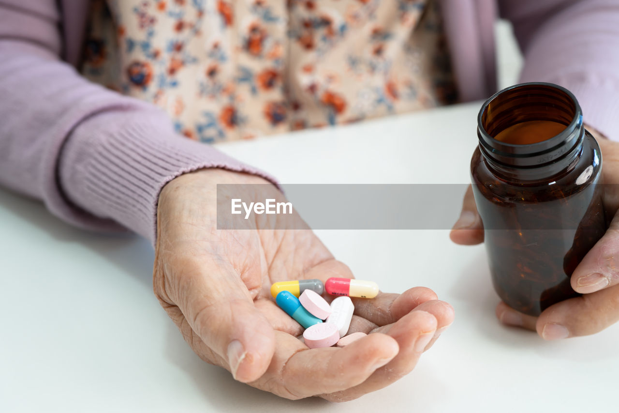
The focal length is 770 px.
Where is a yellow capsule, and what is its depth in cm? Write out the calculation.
Position in the image: (297, 287)
Opposite edges: (271, 288), (324, 285)
Size in pixels = sqrt((324 - 271)^2 + (288 - 285)^2) = 53 px
Physical size ≈ 2.2 cm
Depth = focal length * physical size / size in pixels = 770 * 2.2 / 53 = 32.0 cm
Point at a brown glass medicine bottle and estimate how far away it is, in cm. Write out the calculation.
Position in the image: (535, 192)
Opposite edges: (534, 83), (539, 313)
Size in pixels = sqrt((539 - 534)^2 + (313 - 83)^2) = 230 px
Physical size ≈ 8.4 cm
Depth = focal length * physical size / size in pixels = 770 * 8.4 / 230 = 28.1 cm
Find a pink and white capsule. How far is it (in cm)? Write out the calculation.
Position in the image: (351, 287)
Opposite edges: (324, 284), (377, 290)
Size in pixels = sqrt((377 - 324)^2 + (290 - 284)^2) = 53 px
Physical size ≈ 2.2 cm
Depth = focal length * physical size / size in pixels = 770 * 2.2 / 53 = 32.0 cm
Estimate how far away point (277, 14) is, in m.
0.457
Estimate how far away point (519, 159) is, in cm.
26.1
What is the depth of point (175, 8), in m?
0.440
